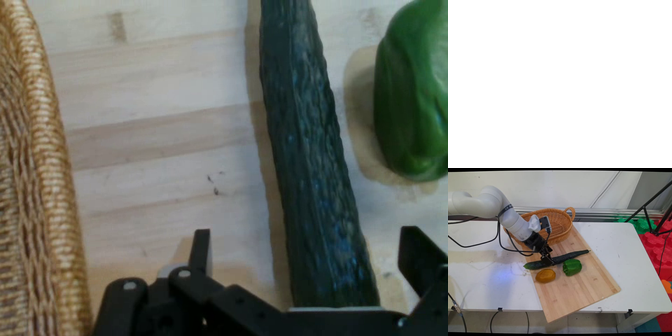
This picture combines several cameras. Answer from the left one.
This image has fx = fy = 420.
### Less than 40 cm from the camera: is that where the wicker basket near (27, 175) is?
Yes.

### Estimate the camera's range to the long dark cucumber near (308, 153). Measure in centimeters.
20.0 cm.

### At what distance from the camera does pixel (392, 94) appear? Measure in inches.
8.2 in.

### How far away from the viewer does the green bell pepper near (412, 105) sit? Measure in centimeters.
19.0 cm.

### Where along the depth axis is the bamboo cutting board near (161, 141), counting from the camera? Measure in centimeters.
23.3 cm.

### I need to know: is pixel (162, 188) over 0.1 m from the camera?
Yes.

